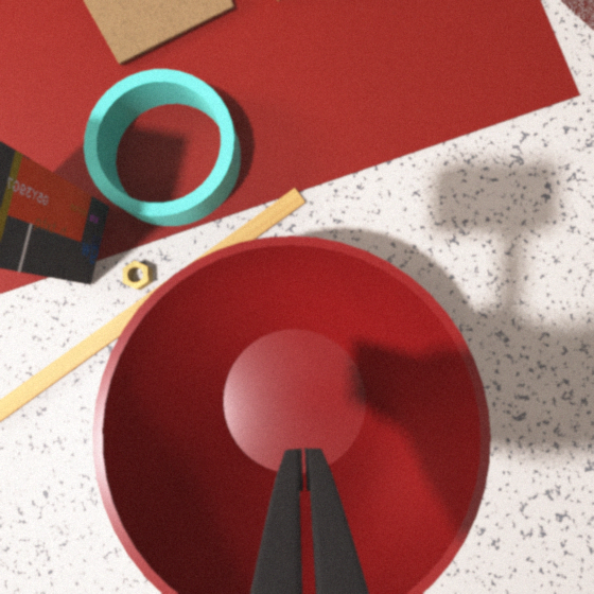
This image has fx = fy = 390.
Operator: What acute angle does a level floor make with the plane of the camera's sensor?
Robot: 4 deg.
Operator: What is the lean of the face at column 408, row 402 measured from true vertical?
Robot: 31 deg.
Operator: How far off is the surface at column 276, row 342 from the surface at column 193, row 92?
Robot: 16.2 cm.
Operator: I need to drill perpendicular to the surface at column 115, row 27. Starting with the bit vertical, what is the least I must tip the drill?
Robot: 27 deg.
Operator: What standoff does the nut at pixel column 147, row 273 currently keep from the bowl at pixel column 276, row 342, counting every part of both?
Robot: 5.5 cm.
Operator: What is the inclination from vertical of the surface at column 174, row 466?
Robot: 29 deg.
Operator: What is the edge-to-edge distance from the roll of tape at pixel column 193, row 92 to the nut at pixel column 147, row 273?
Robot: 2.6 cm.
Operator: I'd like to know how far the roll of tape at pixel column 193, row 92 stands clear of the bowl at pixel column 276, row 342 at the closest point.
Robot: 5.9 cm.
